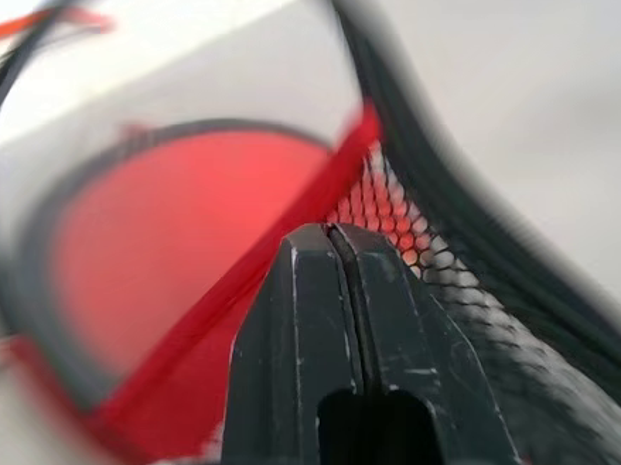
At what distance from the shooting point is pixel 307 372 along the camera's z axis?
0.062 m

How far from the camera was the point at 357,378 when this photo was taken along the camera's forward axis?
0.062 m

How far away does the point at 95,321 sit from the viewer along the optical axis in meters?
0.213

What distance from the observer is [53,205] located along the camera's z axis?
0.285 m

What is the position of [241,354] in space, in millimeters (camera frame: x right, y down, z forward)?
(-8, 15, 69)

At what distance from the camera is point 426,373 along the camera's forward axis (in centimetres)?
6.3

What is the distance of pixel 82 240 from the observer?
26.1cm

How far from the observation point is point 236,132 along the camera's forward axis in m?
0.326

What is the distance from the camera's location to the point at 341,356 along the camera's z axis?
64 mm

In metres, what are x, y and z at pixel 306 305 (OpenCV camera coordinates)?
(-0.001, 0.009, 0.069)

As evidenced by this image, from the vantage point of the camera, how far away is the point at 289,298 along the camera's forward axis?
0.071 metres

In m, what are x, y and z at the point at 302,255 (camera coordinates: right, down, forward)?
(-0.001, 0.003, 0.078)
